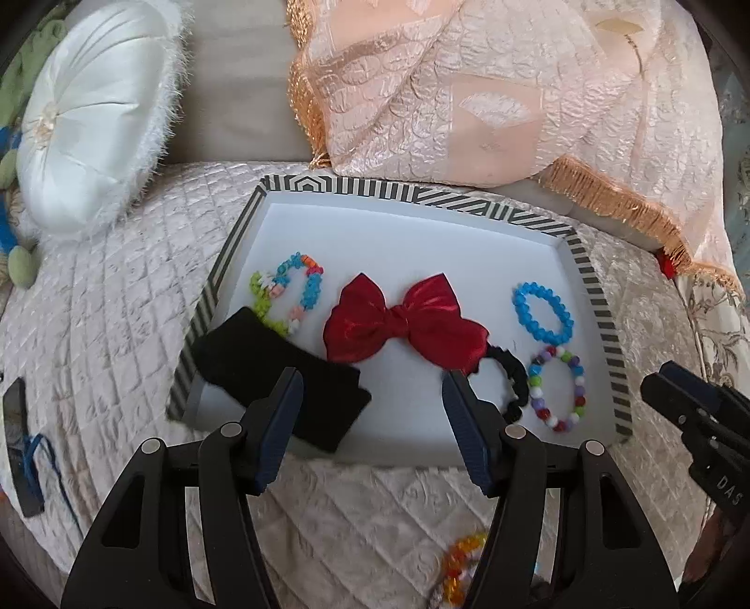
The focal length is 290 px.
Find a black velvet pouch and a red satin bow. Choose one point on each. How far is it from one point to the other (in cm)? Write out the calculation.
Black velvet pouch: at (240, 356), depth ≈ 15.8 cm
Red satin bow: at (360, 324), depth ≈ 18.7 cm
Offset across the image ≈ 7.3 cm
Depth offset = 18.7 − 15.8 = 2.9 cm
Straight-line distance = √(offset across the image² + depth offset²) = √(7.3² + 2.9²) = 7.9 cm
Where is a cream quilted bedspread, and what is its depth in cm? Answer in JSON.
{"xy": [126, 293], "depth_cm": 21.1}
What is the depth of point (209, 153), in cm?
35.5
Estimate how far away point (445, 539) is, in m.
0.138
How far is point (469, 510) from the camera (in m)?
0.149
